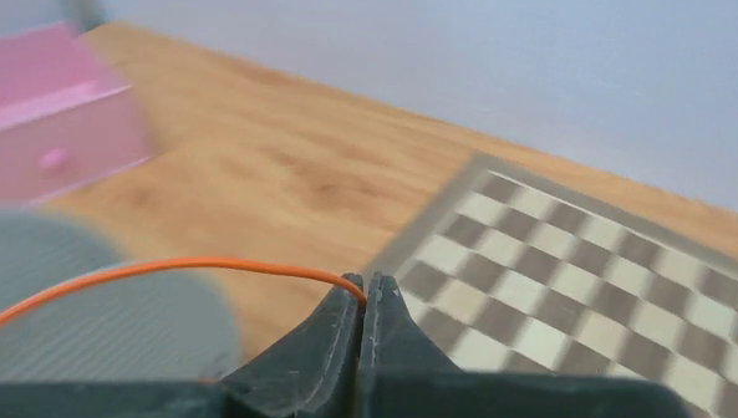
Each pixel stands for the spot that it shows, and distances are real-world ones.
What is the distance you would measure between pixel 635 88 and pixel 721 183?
0.116 metres

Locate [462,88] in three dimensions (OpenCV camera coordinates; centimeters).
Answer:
(9.4, -12.0, 53.6)

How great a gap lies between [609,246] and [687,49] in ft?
0.558

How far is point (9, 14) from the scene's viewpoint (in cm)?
63.0

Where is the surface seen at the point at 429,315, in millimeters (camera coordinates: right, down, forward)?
(41, 71, 353)

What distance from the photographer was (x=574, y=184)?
0.492 meters

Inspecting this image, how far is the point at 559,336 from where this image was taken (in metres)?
0.342

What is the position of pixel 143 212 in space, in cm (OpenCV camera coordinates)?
(-19.0, 0.3, 45.4)

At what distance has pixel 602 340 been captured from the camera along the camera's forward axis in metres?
0.340

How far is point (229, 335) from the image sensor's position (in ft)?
0.718

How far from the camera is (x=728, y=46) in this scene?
40.1cm

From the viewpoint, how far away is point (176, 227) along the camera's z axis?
0.444m

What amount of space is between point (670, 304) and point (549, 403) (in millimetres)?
389

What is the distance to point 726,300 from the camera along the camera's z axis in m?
0.367

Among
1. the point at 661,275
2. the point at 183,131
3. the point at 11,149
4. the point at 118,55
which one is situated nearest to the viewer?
the point at 661,275

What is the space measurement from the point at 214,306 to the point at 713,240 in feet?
1.378

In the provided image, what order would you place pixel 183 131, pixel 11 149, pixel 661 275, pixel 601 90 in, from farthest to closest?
pixel 183 131, pixel 601 90, pixel 11 149, pixel 661 275

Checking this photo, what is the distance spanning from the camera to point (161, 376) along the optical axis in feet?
0.681

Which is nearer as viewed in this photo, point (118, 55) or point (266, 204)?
point (266, 204)

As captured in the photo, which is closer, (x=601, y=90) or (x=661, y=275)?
(x=661, y=275)

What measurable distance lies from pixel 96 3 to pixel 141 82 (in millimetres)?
193

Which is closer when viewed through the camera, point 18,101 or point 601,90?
point 601,90

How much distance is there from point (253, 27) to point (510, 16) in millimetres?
305
